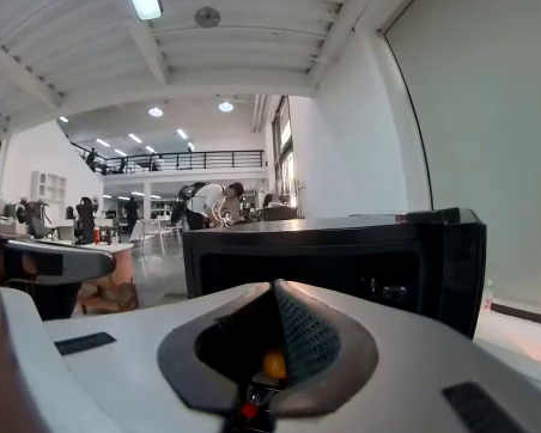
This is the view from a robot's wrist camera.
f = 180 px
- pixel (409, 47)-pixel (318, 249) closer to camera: Pixel (318, 249)
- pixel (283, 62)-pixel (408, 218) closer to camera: Pixel (408, 218)
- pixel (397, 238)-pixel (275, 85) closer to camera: Pixel (397, 238)
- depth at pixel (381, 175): 1.300 m
